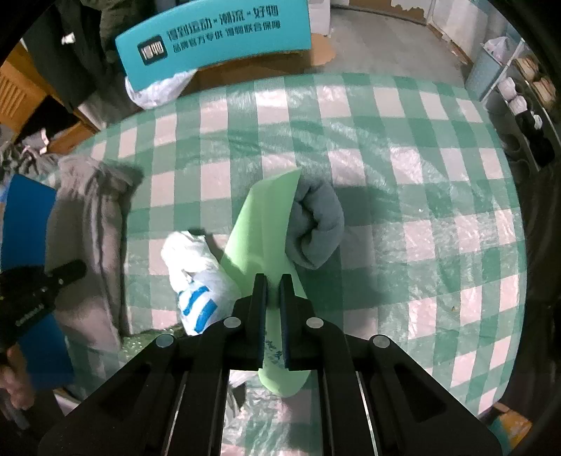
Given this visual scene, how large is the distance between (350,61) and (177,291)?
951 millimetres

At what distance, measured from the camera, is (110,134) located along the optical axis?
211 millimetres

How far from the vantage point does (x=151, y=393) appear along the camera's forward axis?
0.04 metres

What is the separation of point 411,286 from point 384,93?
18.6 cm

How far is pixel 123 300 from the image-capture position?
0.18 meters

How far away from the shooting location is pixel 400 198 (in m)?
0.17

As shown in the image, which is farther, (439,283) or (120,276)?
(120,276)

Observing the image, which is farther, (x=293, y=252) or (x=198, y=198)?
(x=198, y=198)

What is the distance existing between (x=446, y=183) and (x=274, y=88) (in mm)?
191

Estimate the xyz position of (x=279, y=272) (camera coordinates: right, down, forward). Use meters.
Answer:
(0.004, 0.025, 0.119)

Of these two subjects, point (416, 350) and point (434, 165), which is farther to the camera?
point (434, 165)

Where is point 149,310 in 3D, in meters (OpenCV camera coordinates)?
(-0.120, 0.082, 0.178)

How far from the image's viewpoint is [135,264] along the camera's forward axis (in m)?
0.19

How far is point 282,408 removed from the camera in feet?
0.45

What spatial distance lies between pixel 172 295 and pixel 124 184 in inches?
5.34

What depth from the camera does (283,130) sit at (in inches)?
7.30

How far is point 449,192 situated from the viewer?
15.2cm
